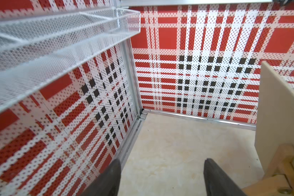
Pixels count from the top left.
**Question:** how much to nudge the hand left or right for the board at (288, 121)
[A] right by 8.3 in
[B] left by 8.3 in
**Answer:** A

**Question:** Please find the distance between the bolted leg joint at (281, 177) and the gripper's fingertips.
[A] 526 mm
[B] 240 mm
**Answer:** B

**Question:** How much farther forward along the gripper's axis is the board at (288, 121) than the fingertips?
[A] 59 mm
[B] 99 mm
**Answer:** B

